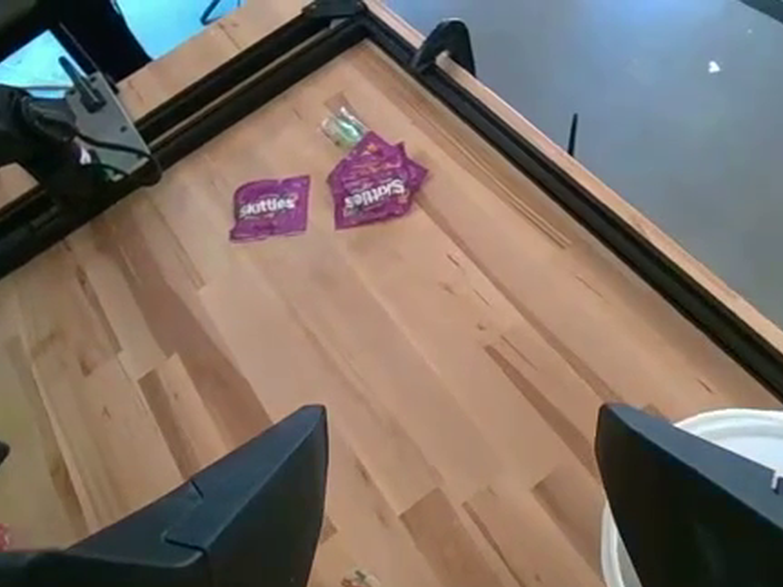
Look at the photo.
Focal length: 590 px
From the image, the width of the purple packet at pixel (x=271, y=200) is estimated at three inches.
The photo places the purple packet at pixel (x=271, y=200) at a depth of twenty-four inches.
